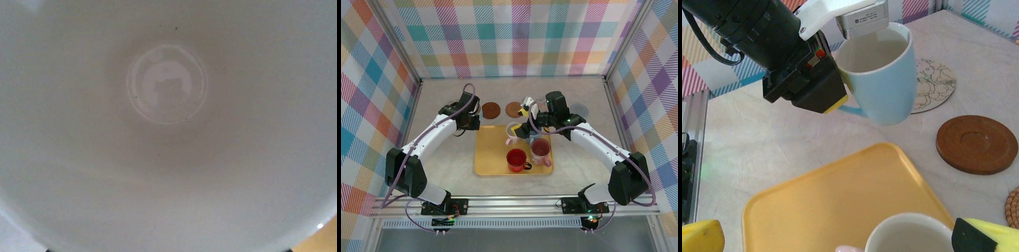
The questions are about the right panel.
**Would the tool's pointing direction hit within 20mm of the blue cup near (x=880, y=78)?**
no

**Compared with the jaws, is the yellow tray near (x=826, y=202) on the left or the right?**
left

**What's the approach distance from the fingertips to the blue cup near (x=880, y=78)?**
16.6cm

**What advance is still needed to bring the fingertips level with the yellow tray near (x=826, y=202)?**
20.8cm

